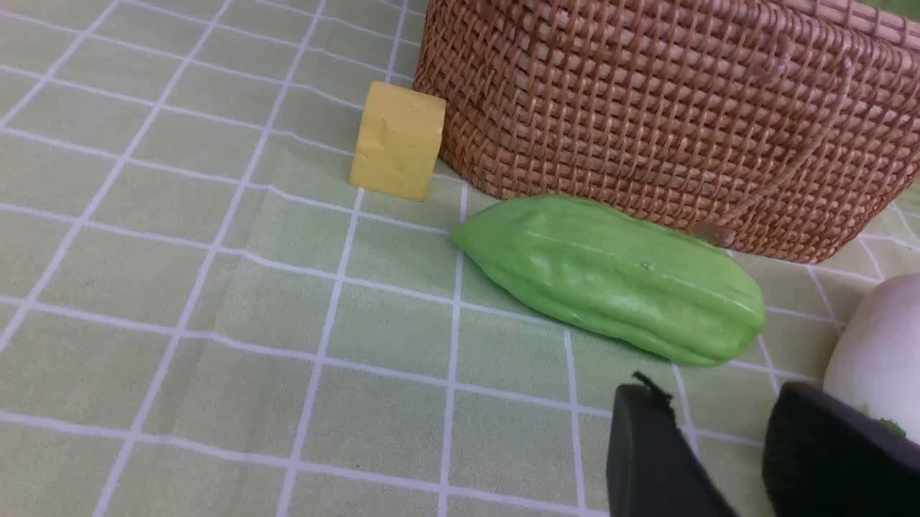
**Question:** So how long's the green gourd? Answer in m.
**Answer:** A ruler laid along the green gourd would read about 0.122 m.

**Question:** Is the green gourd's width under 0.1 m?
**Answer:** Yes

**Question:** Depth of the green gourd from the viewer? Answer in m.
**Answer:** From the look of it, the green gourd is 0.243 m from the camera.

